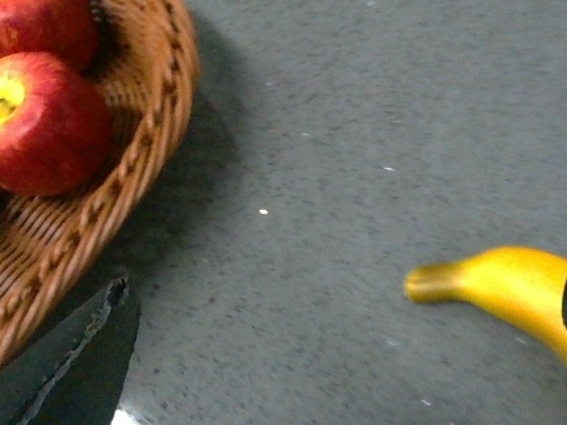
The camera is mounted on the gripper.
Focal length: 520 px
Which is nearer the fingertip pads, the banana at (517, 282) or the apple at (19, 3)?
the banana
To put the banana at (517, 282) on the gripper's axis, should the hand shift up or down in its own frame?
down
